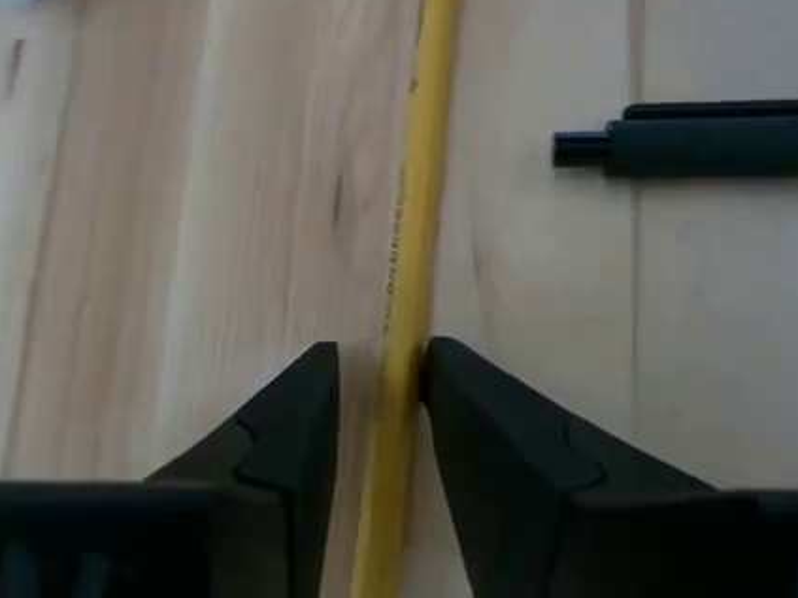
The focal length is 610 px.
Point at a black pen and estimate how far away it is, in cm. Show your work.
Pixel: (755, 138)
Edge pixels: (741, 100), (741, 176)
Apparent span = 176 - 100 = 76 px
True span ≈ 1.2 cm
Depth = focal length · true span / apparent span = 610 · 1.2 / 76 = 9.6 cm
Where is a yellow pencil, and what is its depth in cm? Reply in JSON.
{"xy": [408, 219], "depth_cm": 10.4}
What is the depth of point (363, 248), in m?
0.106
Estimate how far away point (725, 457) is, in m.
0.091
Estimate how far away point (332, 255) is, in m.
0.108
